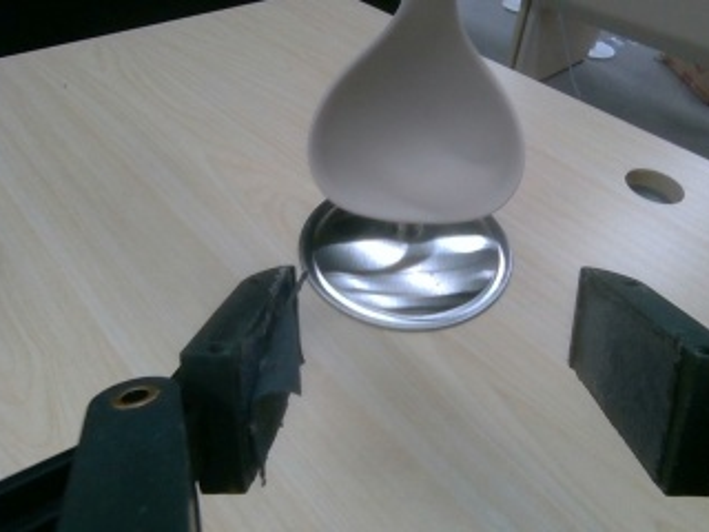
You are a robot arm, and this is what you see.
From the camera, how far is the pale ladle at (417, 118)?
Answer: approx. 7.4 inches
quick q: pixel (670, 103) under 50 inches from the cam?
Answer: no
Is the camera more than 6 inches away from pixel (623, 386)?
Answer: no
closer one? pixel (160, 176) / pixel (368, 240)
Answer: pixel (368, 240)
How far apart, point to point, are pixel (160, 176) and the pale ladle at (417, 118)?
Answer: approx. 10.7 inches
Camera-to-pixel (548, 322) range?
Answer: approx. 11.7 inches
